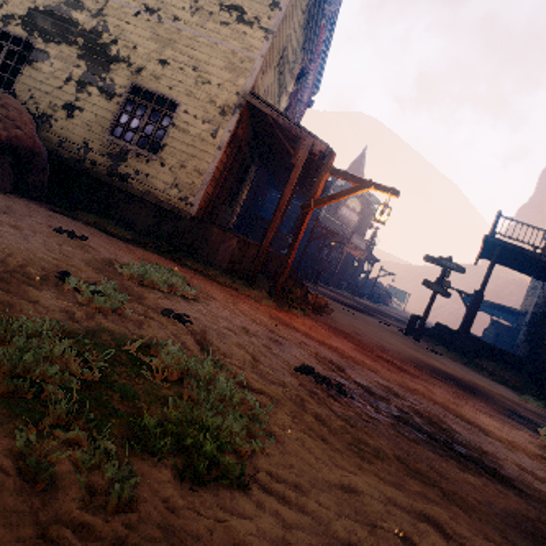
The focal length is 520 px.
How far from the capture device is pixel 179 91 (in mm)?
11799

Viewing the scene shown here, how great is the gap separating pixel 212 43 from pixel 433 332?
1675 centimetres

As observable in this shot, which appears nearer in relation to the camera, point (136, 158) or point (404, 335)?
point (136, 158)

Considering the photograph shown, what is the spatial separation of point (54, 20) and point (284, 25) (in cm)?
574

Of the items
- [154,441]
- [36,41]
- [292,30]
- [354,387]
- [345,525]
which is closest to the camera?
[154,441]

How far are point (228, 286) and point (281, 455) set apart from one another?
299 inches

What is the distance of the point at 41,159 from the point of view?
10118 mm

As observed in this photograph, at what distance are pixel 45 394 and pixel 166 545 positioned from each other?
1038 millimetres

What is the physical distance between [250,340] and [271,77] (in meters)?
10.1

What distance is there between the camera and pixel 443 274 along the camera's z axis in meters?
20.2

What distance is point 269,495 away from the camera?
2806 mm

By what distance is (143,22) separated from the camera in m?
11.7

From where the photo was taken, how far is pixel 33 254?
18.5ft

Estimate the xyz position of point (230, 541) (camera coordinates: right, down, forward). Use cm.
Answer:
(-18, 102, 223)

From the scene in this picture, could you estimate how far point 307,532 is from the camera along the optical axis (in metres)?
2.66

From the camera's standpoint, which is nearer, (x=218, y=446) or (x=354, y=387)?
(x=218, y=446)

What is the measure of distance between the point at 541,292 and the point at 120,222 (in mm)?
24244

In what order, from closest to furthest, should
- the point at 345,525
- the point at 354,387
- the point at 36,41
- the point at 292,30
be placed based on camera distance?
the point at 345,525 → the point at 354,387 → the point at 36,41 → the point at 292,30

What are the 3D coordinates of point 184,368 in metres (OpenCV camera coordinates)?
(-0.65, 0.65, 3.89)

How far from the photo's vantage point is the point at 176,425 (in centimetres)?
288

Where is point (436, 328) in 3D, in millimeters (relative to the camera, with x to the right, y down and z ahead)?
(6959, 2182, 23986)

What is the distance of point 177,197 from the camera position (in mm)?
11946

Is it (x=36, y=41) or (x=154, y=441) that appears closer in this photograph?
(x=154, y=441)
